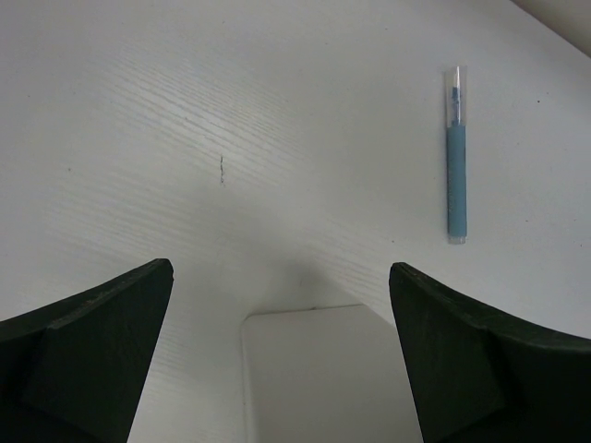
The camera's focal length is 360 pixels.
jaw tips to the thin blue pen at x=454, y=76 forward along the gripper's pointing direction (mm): 144
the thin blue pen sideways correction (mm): 111 to the right
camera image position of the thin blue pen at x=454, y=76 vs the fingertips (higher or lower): higher
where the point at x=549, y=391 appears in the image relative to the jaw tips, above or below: below
